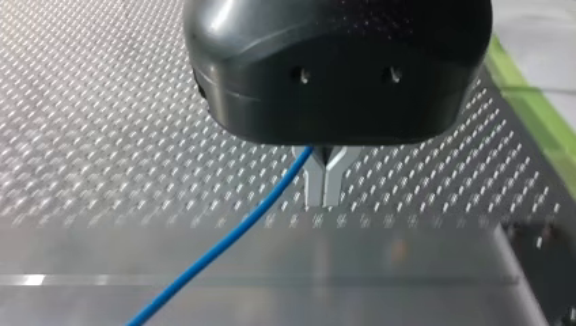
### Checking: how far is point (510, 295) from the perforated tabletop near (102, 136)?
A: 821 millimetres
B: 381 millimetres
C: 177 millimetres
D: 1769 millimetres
B

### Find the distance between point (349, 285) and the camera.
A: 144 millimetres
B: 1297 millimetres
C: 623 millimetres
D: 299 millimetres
D

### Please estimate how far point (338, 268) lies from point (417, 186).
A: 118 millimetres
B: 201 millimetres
A

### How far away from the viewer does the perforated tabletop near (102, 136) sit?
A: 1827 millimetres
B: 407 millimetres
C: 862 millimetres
B

